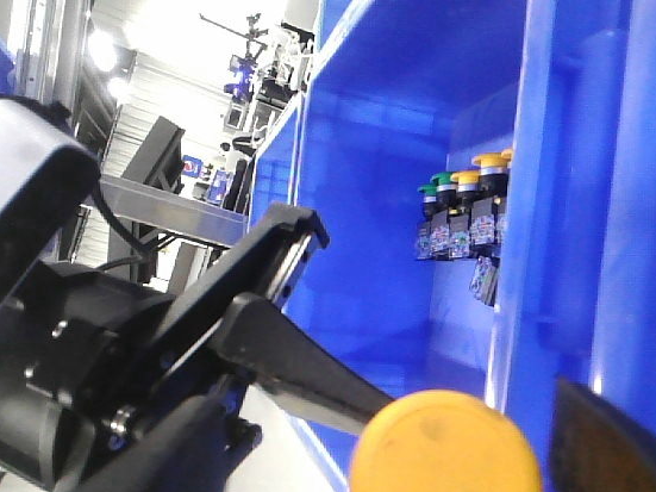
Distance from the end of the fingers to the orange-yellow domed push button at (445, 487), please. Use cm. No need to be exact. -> 2 centimetres
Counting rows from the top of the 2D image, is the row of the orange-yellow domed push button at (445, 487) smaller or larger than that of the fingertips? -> larger
